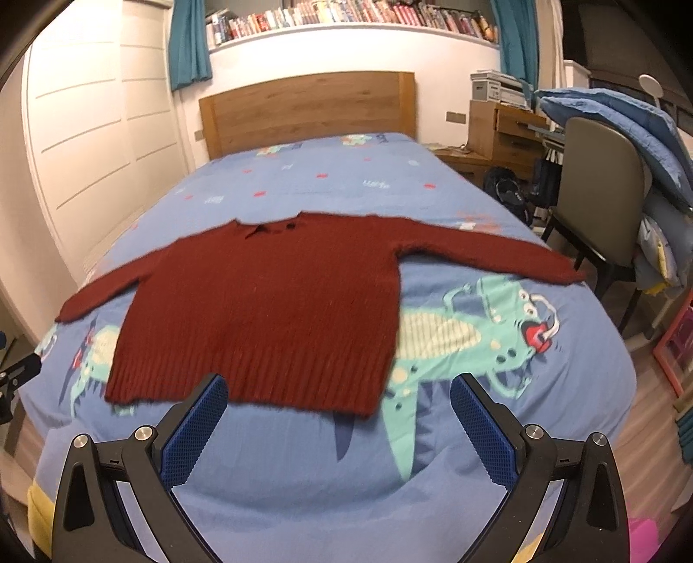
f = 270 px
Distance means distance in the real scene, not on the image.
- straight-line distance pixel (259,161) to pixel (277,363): 130.0 centimetres.
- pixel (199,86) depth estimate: 138.2 centimetres.
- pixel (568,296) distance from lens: 36.9 centimetres.
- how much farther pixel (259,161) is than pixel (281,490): 105.5 centimetres.
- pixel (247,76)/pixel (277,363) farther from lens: Pixel (247,76).
